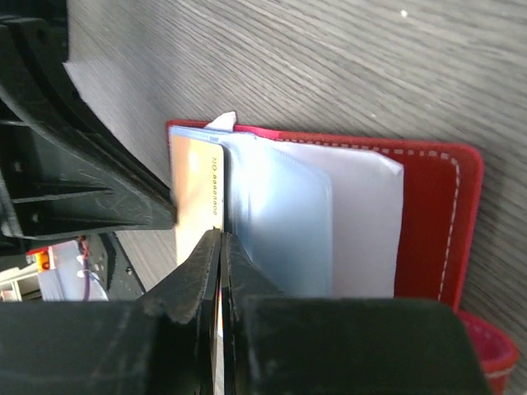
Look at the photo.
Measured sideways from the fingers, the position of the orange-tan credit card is 1.1 cm left.
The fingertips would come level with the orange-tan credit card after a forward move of 4.2 cm.
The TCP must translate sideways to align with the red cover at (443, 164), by 5.6 cm right.
